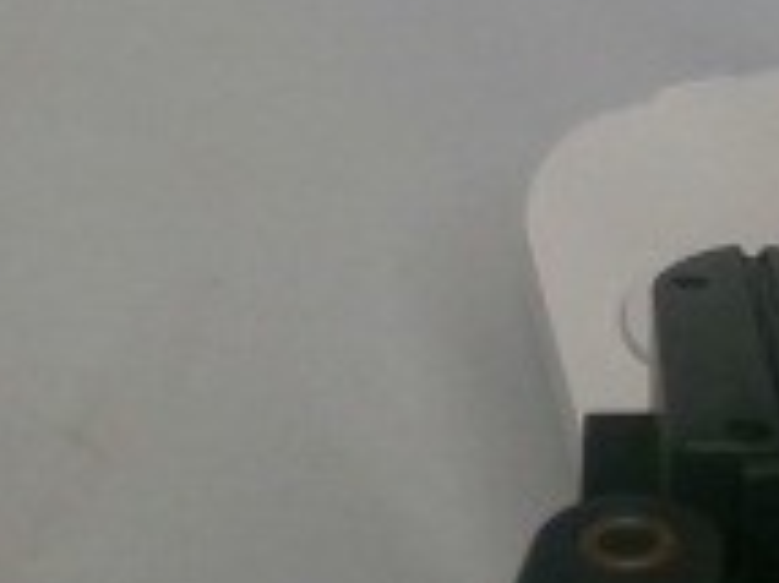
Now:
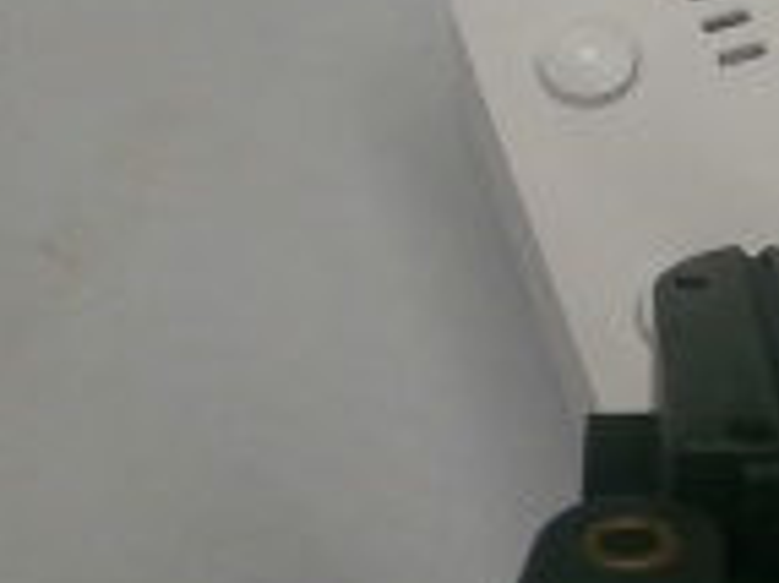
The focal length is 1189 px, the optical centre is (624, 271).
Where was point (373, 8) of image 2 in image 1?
[433, 165]
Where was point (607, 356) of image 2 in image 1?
out of view
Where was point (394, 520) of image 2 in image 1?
out of view
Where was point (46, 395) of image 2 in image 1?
out of view
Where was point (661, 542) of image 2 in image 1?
on the gripper
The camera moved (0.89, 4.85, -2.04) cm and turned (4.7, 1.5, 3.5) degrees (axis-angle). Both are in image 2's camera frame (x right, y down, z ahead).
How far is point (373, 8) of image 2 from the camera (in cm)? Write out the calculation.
Match in image 1: (433, 165)
Lens distortion: small
Corrected for the turn = (433, 165) rotated by (-4.7, -1.5, -3.5) degrees = (399, 275)
Shift in y = 275 - 8 = 267 px
Pixels from centre = 275 - 271 = 4 px
Depth = (focal length * move down - pixels from centre * move ahead) / shift = (1189 * 4.85 - 4 * (-2.04)) / 267 = (5766.65 - (-8.16)) / 267 = 5774.81 / 267 = 21.6 cm
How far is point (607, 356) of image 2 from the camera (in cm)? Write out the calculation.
Match in image 1: out of view, so can't triangulate
Estimated depth ≈ 15.8 cm
